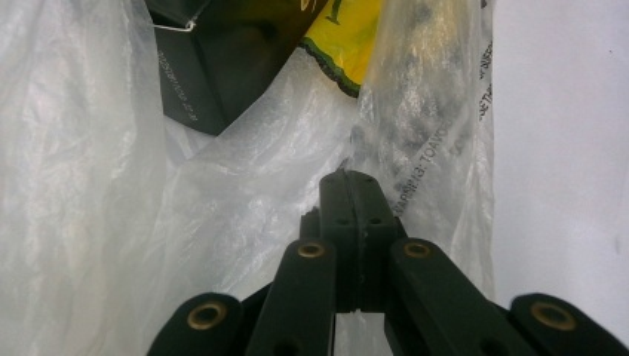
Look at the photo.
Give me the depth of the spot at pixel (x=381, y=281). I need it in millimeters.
Roughly 75 millimeters
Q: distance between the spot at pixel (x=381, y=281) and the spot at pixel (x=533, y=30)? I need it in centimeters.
Roughly 15.2 centimeters
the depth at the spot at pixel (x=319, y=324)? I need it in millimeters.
Roughly 53 millimeters
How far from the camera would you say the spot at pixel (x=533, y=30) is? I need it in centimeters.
Roughly 15.3 centimeters
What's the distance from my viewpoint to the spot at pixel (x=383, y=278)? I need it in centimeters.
Roughly 7.5 centimeters
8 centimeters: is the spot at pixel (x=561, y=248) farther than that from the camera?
Yes
